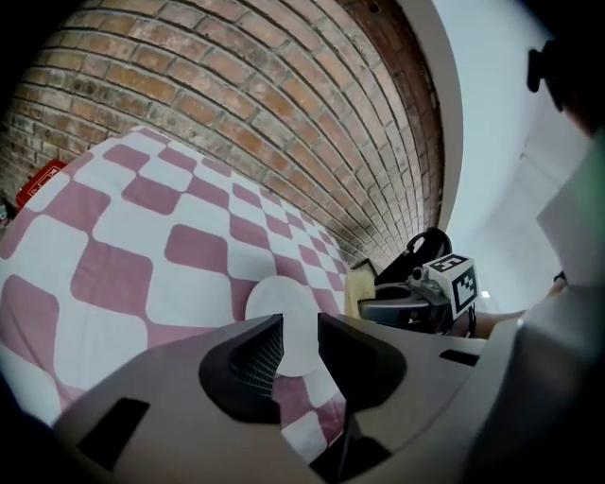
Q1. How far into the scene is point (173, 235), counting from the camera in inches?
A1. 5.9 inches

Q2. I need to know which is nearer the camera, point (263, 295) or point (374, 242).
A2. point (263, 295)

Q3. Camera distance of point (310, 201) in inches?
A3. 20.9 inches

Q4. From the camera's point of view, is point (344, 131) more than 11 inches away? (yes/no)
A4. yes

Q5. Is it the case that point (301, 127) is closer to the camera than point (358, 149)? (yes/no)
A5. yes

